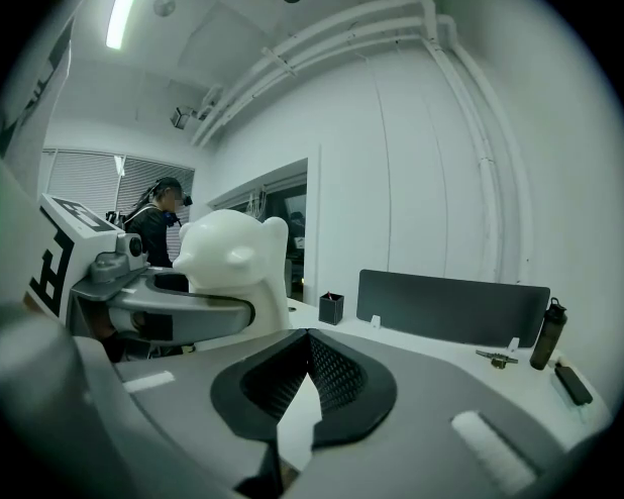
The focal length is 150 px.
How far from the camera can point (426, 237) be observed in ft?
2.194

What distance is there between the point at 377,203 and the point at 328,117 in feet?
2.587

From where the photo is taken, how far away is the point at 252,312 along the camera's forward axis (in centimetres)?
12.2

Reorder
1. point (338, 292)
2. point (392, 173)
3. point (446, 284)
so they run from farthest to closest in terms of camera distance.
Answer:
point (338, 292)
point (392, 173)
point (446, 284)

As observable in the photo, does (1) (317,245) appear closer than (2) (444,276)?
No

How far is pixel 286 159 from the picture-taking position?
1.169m

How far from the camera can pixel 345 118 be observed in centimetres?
86.7

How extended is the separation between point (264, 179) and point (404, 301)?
1.495 metres

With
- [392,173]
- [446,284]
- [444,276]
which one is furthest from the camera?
[392,173]

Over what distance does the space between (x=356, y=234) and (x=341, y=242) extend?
0.350ft

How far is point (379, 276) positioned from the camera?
1.910 ft

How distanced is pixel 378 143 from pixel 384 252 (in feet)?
2.134

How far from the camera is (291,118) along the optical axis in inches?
44.82

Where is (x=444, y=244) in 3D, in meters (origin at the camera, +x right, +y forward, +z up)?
(0.657, 0.619, 0.021)

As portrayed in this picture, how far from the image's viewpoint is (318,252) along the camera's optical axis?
1.016 m

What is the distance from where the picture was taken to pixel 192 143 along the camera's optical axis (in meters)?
1.739

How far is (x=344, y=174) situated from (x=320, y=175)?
0.179 m

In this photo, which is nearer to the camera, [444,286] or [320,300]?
[444,286]

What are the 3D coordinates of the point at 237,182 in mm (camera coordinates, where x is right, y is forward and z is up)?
(-866, 1589, 787)

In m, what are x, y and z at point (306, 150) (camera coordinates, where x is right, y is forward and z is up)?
(-0.040, 1.057, 0.772)

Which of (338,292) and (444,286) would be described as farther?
(338,292)

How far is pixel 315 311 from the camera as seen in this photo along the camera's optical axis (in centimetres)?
76.3

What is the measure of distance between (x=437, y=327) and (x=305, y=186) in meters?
1.337
